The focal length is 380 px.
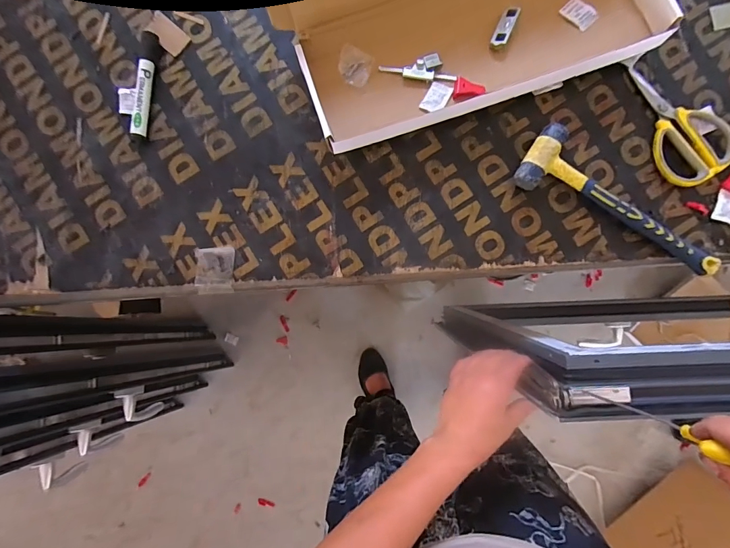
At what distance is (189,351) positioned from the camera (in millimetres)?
1011

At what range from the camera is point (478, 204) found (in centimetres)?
45.7

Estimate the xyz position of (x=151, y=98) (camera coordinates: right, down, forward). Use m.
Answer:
(-0.261, -0.214, 0.459)

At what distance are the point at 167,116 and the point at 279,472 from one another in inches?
46.81

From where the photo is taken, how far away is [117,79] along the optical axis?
0.46m

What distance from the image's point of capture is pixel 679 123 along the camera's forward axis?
0.45m

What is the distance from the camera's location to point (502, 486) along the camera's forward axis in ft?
1.60

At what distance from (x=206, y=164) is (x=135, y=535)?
1.44 metres

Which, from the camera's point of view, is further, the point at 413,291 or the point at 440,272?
the point at 413,291

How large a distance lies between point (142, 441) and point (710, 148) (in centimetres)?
155.7

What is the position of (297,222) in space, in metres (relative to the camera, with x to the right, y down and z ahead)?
(-0.083, -0.063, 0.458)

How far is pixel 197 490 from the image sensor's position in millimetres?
1264

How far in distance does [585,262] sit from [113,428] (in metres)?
0.99

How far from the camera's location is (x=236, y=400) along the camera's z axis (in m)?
1.29

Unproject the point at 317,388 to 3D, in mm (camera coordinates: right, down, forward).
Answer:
(-161, 387, 1273)

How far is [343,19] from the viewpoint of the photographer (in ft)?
1.52

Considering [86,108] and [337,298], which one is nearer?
[86,108]

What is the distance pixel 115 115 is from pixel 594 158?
0.60m

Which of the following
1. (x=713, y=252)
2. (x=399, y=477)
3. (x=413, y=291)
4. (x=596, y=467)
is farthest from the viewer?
(x=596, y=467)

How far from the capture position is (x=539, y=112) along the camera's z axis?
1.518 ft

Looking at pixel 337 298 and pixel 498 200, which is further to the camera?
pixel 337 298

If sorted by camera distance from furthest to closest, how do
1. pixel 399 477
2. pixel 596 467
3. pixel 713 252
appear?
pixel 596 467
pixel 713 252
pixel 399 477

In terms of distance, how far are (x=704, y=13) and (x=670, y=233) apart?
285mm
